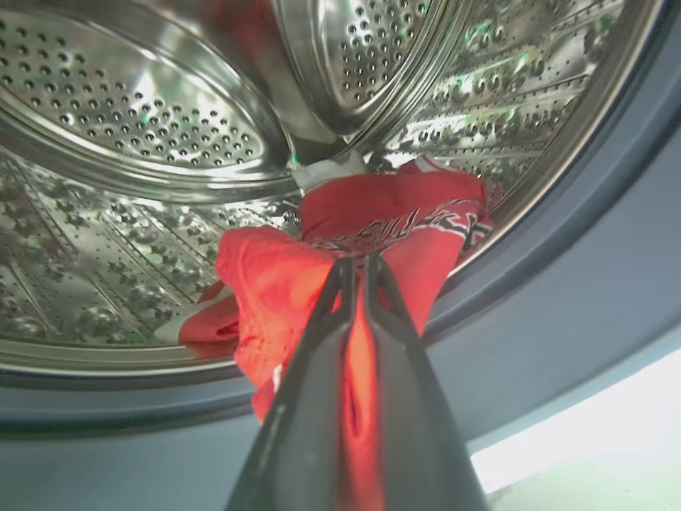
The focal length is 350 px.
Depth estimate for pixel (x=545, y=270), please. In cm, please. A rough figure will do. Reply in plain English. From the look of it, pixel (x=545, y=270) is 17cm from the camera.
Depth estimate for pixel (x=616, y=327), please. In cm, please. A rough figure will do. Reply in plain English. From the look of it, pixel (x=616, y=327) is 14cm from the camera.
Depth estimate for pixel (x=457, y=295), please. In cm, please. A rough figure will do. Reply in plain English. From the look of it, pixel (x=457, y=295) is 21cm from the camera.
